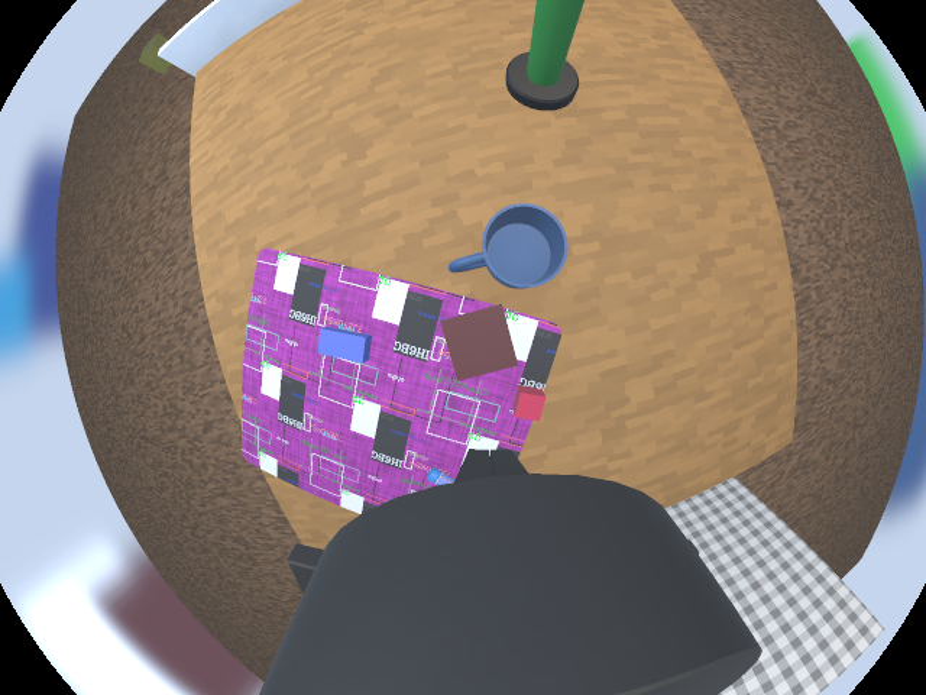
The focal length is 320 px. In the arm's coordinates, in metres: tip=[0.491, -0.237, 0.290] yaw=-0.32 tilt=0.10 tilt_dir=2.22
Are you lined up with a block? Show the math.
Block: pixel (528, 403)
Spot straight below the gripper: (491, 346)
Error right in the picture ≈ 0.043 m
Error up in the picture ≈ -0.056 m
Picture right, in the arm's axes = (cos(yaw), sin(yaw)) = (cos(-0.32), sin(-0.32)) = (0.949, -0.315)
Picture up, in the arm's axes = (-sin(yaw), cos(yaw)) = (0.315, 0.949)
Move = error right * picture right + error up * picture up = 0.043 * (0.949, -0.315) + (-0.056) * (0.315, 0.949) = (0.023, -0.067) m
Target = tip + move = (0.491, -0.237) + (0.023, -0.067) = (0.514, -0.304) m
Distance to move = sqrt(0.023^2 + (-0.067)^2) = 0.071 m
Lined up (within 0.02 m)? 0.071 >= 0.02, so no
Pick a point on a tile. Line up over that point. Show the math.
Tile: pixel (479, 342)
Spot straight below the gripper: (491, 346)
Error right in the picture ≈ -0.013 m
Error up in the picture ≈ 0.004 m
Picture right, in the arm's axes = (cos(yaw), sin(yaw)) = (cos(-0.32), sin(-0.32)) = (0.949, -0.315)
Picture up, in the arm's axes = (-sin(yaw), cos(yaw)) = (0.315, 0.949)
Move = error right * picture right + error up * picture up = -0.013 * (0.949, -0.315) + 0.004 * (0.315, 0.949) = (-0.011, 0.008) m
Target = tip + move = (0.491, -0.237) + (-0.011, 0.008) = (0.480, -0.229) m
Distance to move = sqrt((-0.011)^2 + 0.008^2) = 0.014 m
Already lined up (within 0.02 m)? 0.014 < 0.02, so yes
